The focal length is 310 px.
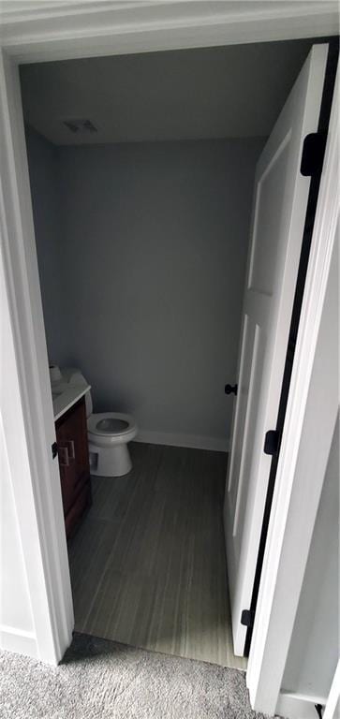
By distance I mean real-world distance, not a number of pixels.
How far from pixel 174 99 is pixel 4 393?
1513 mm

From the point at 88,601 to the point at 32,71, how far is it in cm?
226

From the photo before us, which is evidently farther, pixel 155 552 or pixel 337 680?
pixel 155 552

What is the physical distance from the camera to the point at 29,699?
1072 mm

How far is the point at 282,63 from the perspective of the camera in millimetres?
1167

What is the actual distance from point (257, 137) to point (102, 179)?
1041 millimetres

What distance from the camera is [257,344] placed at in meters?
1.15

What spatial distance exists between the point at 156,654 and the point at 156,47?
6.35 ft

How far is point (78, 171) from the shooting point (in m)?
2.16

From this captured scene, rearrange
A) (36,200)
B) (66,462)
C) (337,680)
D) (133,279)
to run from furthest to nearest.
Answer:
1. (133,279)
2. (36,200)
3. (66,462)
4. (337,680)

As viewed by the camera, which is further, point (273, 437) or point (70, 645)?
point (70, 645)

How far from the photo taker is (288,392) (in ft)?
2.99

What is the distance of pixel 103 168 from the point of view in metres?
2.13

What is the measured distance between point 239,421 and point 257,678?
2.89 feet

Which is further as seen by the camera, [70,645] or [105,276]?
[105,276]

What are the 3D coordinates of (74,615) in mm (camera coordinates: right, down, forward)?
(-415, 1111, 1342)

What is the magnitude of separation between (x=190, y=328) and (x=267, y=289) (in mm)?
1310

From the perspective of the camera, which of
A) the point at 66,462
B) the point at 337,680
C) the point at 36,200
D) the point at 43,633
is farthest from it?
the point at 36,200

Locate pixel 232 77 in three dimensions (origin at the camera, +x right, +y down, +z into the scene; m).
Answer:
(0.26, -1.15, 1.26)

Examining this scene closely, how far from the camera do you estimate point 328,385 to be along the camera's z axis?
0.73 m

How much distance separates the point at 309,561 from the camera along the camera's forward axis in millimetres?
896

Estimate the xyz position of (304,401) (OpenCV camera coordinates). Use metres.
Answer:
(0.33, 0.10, 0.75)

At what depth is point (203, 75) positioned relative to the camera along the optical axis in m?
1.25
